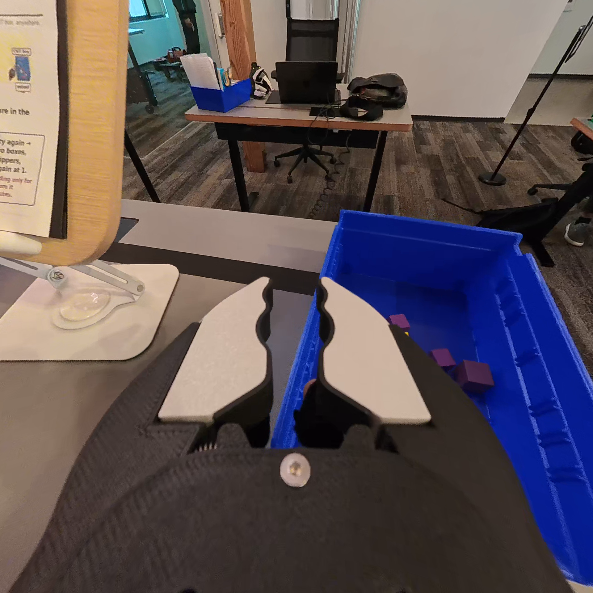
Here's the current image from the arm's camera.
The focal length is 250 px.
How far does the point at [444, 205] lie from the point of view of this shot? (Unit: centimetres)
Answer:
approximately 226.5 cm
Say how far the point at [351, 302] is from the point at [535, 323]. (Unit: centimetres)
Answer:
approximately 24.2 cm
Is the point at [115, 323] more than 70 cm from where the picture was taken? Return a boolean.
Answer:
false
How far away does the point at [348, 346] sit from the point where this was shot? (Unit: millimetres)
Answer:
approximately 84 mm
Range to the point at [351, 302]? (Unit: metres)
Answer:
approximately 0.106 m
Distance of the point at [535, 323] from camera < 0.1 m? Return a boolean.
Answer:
false
